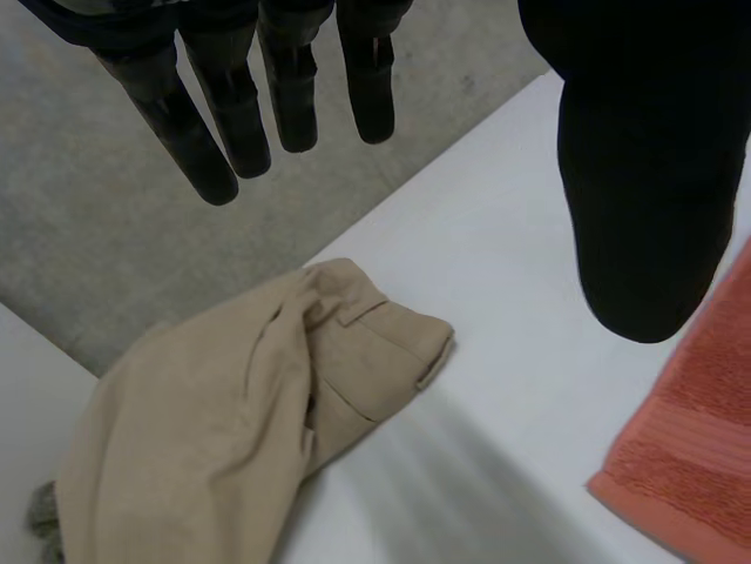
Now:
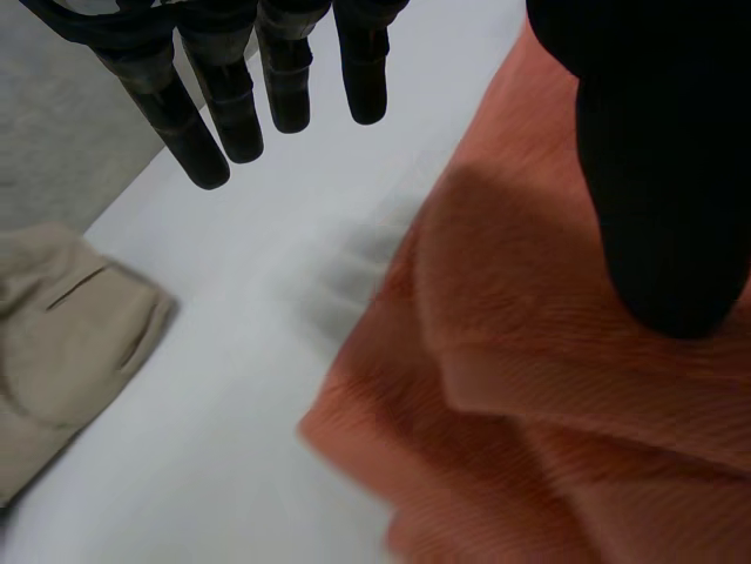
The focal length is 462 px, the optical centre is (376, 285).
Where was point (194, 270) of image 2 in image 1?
[463, 316]
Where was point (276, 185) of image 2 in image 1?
[540, 259]
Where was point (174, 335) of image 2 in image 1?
[458, 365]
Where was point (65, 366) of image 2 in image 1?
[375, 372]
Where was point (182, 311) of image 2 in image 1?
[458, 348]
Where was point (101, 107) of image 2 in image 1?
[343, 167]
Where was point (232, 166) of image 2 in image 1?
[479, 234]
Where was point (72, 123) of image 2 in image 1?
[319, 177]
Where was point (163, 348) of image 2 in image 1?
[449, 374]
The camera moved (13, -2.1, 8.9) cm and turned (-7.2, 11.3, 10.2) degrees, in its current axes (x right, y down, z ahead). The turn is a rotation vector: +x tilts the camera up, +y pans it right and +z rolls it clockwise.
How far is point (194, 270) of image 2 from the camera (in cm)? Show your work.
In image 1: (463, 316)
Lens distortion: small
Without the rotation = (463, 316) rotated by (7.2, -11.3, -10.2) degrees = (370, 250)
Shift in x = 370 - 194 = 176 px
Pixels from centre = 370 - 376 = -6 px
Depth = (focal length · move right - pixels from centre · move ahead) / shift = (462 · 13 - (-6) · 8.9) / 176 = (6006 - (-53.4)) / 176 = 6059.4 / 176 = 34.4 cm
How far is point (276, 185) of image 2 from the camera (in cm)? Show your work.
In image 1: (540, 259)
Lens distortion: small
Without the rotation = (540, 259) rotated by (7.2, -11.3, -10.2) degrees = (433, 183)
Shift in x = 433 - 276 = 157 px
Pixels from centre = 433 - 376 = 57 px
Depth = (focal length · move right - pixels from centre · move ahead) / shift = (462 · 13 - 57 · 8.9) / 157 = (6006 - 507.3) / 157 = 5498.7 / 157 = 35.0 cm
